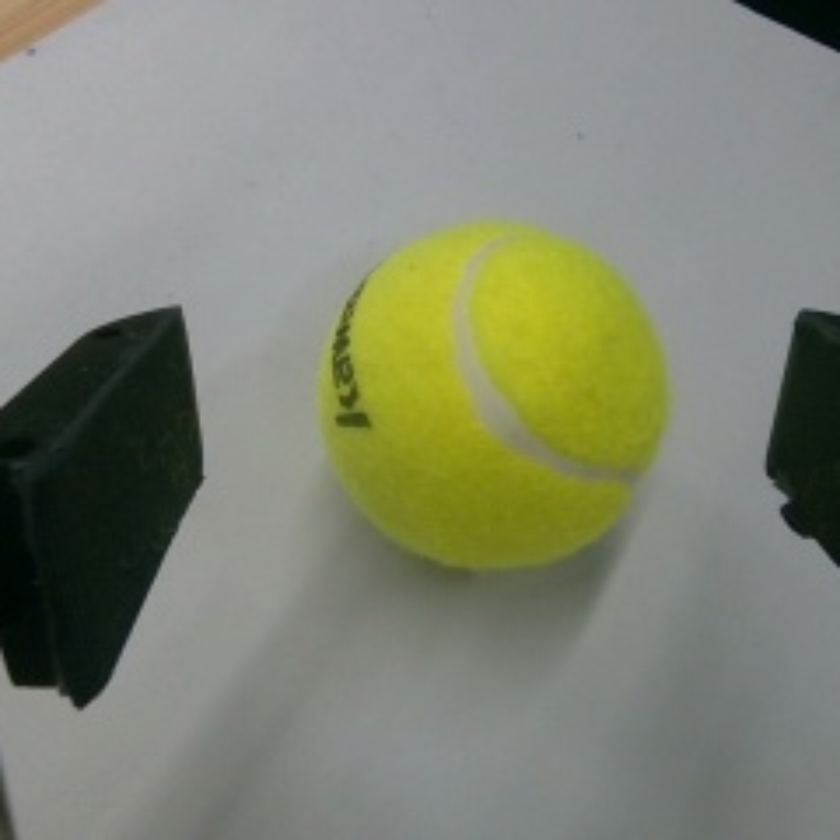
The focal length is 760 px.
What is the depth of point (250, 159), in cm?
22.3
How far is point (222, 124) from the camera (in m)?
0.23
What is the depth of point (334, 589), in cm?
16.1
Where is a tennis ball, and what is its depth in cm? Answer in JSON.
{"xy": [491, 372], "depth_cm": 12.0}
